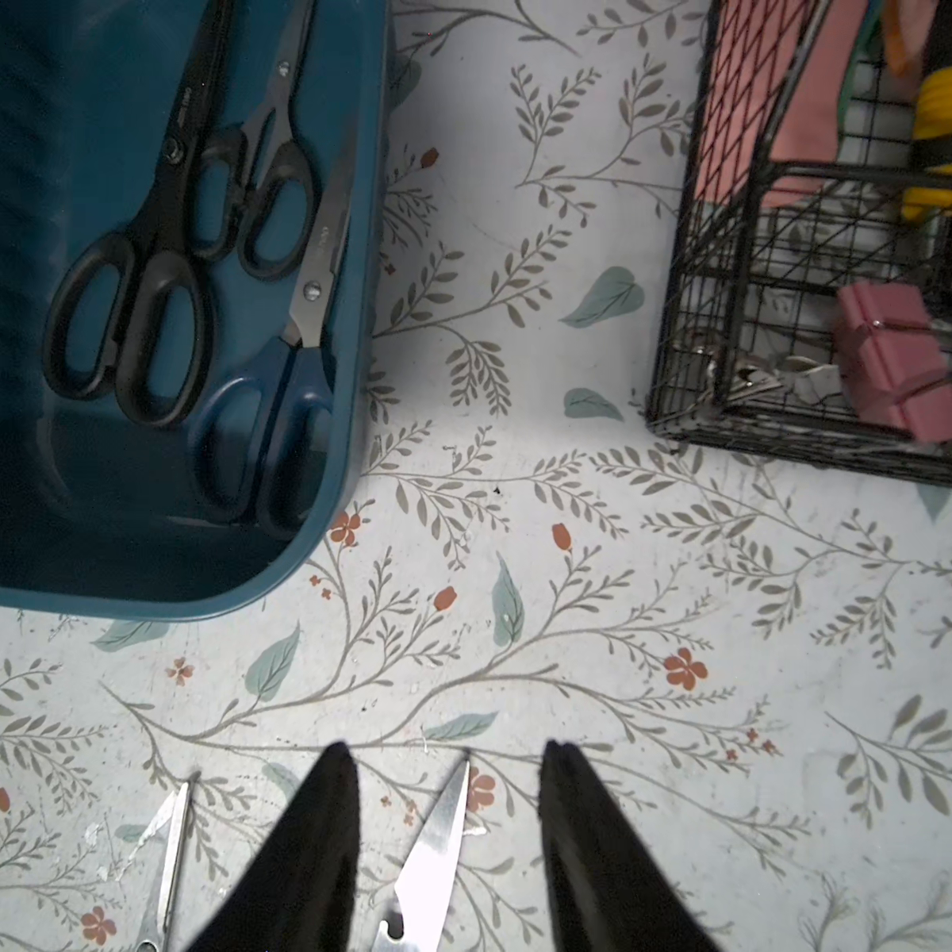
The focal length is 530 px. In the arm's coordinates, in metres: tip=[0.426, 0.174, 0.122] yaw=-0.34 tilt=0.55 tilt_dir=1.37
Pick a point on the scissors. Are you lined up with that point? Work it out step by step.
Scissors: pixel (281, 374)
Going straight down, the gripper lands at: (486, 632)
Offset right in the image ≈ -0.079 m
Offset up in the image ≈ 0.093 m
Image right, in the arm's axes = (cos(yaw), sin(yaw)) = (cos(-0.34), sin(-0.34)) = (0.943, -0.333)
Image up, in the arm's axes = (-sin(yaw), cos(yaw)) = (0.333, 0.943)
Move = offset right × image right + offset up × image up = -0.079 × (0.943, -0.333) + 0.093 × (0.333, 0.943) = (-0.044, 0.114) m
Target = tip + move = (0.426, 0.174) + (-0.044, 0.114) = (0.382, 0.288) m
Length of the move = √((-0.044)² + 0.114²) = 0.122 m
Lined up (within 0.02 m)? 0.122 ≥ 0.02, so no
